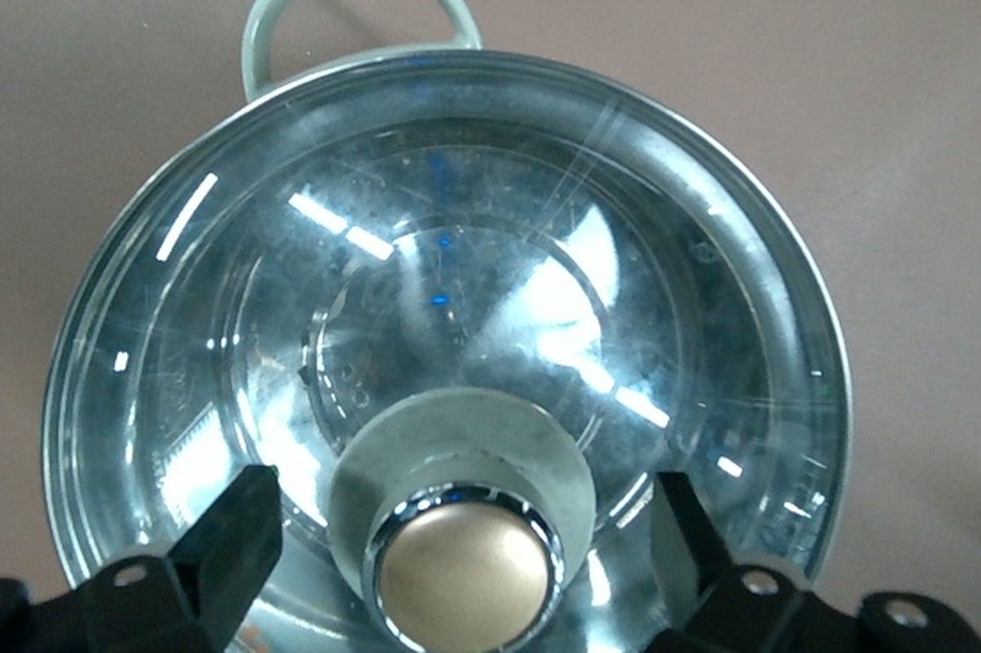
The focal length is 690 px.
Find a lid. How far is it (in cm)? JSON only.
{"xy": [424, 220], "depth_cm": 23.4}
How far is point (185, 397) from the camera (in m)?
0.22
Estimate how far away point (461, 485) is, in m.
0.14
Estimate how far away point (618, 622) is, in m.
0.23
